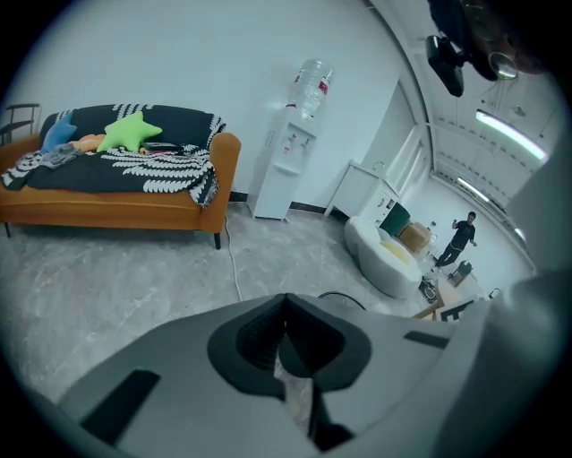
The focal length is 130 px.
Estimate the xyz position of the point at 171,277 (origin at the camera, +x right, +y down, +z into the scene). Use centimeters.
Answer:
(-46.8, 19.9, 43.6)

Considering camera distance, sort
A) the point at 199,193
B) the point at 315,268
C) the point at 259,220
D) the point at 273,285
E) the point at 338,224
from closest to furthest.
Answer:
1. the point at 199,193
2. the point at 273,285
3. the point at 315,268
4. the point at 259,220
5. the point at 338,224

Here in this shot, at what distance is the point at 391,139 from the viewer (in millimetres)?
1766

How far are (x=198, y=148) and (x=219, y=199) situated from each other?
44.9 centimetres

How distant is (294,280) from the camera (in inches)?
27.62

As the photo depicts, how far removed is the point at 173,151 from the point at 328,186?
5.092 ft

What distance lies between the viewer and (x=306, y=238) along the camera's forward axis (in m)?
1.122

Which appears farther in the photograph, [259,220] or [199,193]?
[259,220]

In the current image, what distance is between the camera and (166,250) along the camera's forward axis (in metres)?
0.515

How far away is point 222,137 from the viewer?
34.4 centimetres

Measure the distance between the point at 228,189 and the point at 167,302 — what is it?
1.548 feet

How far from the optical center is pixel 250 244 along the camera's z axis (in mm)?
802

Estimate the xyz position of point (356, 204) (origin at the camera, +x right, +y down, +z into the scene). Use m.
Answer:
(0.830, -0.284, 1.471)

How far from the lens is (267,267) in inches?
27.67

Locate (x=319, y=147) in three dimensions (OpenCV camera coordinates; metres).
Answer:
(0.333, -0.818, 1.215)

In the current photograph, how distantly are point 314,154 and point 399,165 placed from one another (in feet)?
8.420

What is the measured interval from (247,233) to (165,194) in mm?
574

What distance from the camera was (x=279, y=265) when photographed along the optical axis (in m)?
0.752

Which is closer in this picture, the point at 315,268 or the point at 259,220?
the point at 315,268

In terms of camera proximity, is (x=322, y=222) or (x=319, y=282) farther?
(x=322, y=222)

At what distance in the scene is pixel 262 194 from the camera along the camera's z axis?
37.94 inches

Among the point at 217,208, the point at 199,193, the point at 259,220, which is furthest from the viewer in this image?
the point at 259,220

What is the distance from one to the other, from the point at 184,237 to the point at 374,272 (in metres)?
1.268
